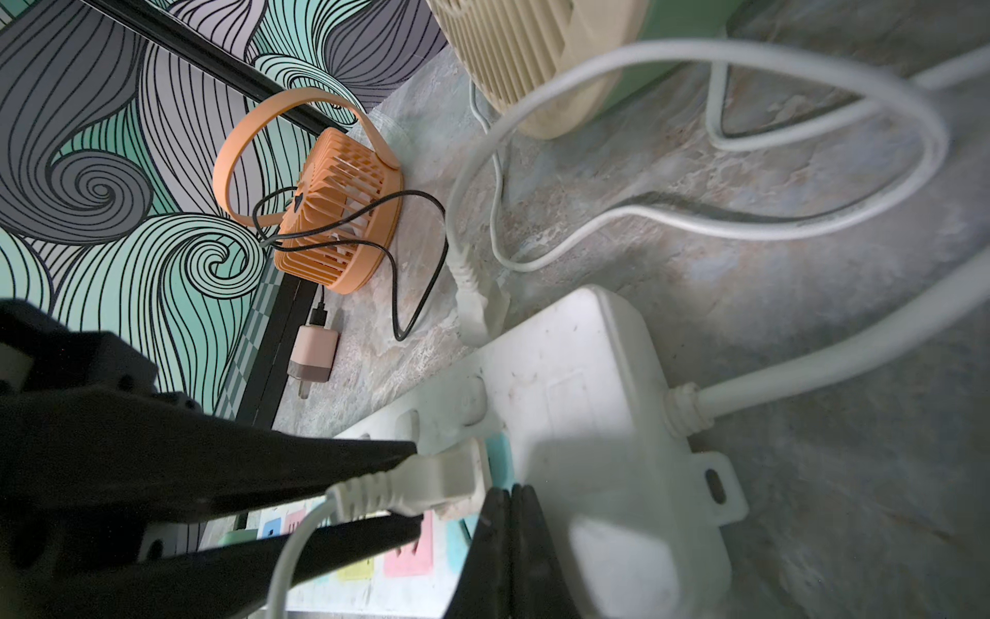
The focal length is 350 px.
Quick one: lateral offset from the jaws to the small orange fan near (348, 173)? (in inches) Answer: 5 in left to line up with the small orange fan near (348, 173).
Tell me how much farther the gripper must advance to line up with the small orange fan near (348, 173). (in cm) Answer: Approximately 24 cm.
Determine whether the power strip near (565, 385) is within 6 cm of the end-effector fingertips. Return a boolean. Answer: True
